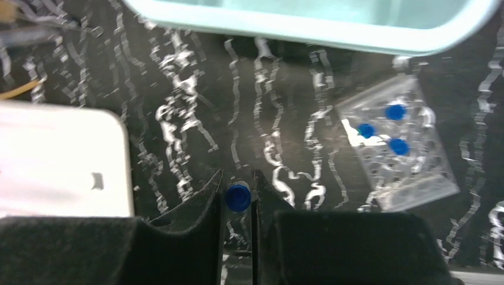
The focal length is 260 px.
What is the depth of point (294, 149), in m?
0.318
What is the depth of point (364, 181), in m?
0.315
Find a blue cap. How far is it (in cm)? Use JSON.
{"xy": [238, 197], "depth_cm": 13.6}
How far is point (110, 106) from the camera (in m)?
0.344
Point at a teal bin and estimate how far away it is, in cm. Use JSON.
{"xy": [438, 27], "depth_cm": 13.6}
